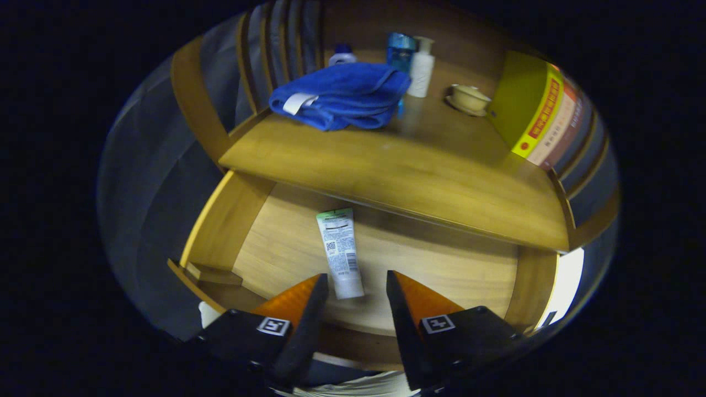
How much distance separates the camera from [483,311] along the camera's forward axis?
0.185 ft

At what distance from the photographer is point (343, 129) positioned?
26.6cm

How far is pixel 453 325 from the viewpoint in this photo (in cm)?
5.2
